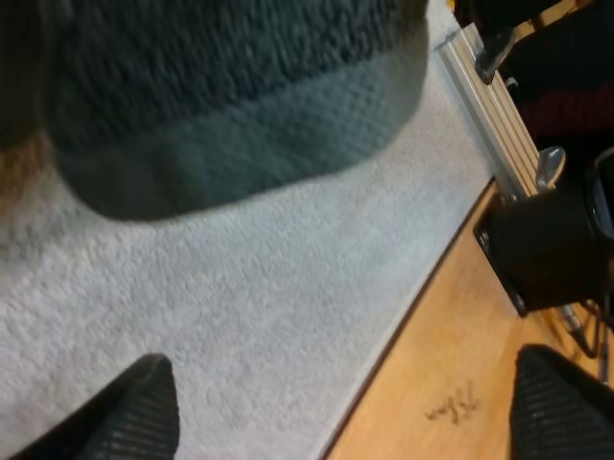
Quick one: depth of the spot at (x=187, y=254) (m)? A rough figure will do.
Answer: Approximately 0.26 m.
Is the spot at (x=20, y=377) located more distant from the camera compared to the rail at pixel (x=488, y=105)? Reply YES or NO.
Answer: NO.
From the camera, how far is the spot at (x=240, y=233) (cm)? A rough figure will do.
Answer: Approximately 29 cm.
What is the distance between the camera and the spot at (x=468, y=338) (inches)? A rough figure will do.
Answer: Approximately 17 in.
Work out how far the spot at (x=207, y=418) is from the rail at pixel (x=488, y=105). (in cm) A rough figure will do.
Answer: Approximately 40 cm.
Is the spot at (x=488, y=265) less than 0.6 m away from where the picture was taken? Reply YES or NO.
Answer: YES.
